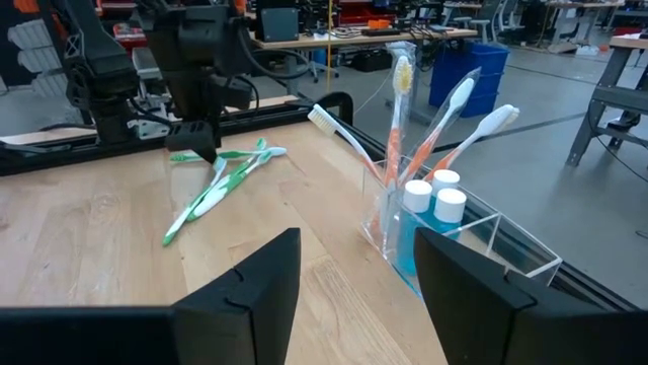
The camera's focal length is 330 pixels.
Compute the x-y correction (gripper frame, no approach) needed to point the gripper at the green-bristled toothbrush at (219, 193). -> Shift 15.6 centimeters to the left and 11.2 centimeters down.
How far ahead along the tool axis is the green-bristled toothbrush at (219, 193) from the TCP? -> Roughly 31.3 centimeters.
